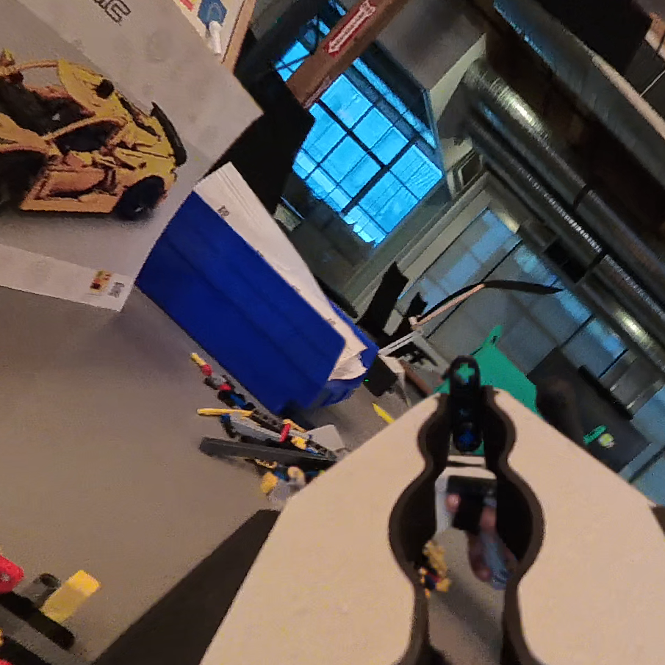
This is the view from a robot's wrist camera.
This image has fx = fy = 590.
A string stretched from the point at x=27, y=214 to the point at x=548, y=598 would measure 16 in.
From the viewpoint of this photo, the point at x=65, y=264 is 18 in away.
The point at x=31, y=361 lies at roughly 14 in from the camera.
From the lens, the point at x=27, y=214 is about 16 in away.
